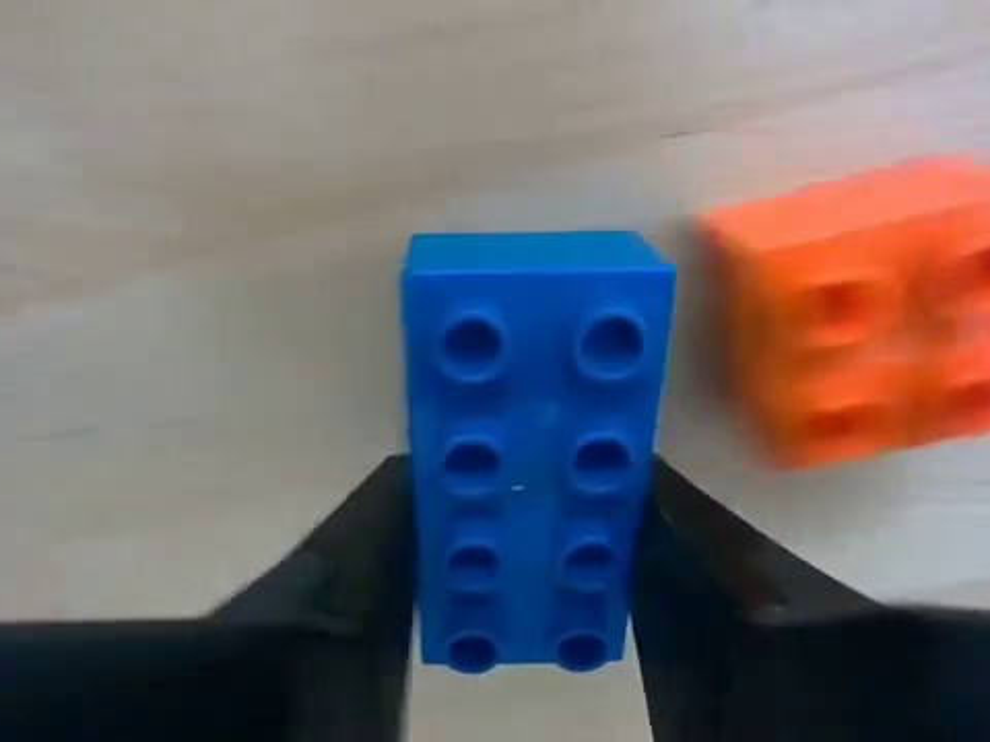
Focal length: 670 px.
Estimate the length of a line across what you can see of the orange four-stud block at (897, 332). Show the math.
Actual size ≈ 3.7 cm
Endpoints: (866, 175), (920, 443)
Apparent size = sqrt((920 - 866)^2 + (443 - 175)^2) = 273 px
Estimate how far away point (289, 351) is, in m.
0.109
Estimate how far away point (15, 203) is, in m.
0.101
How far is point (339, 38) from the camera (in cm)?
8.8
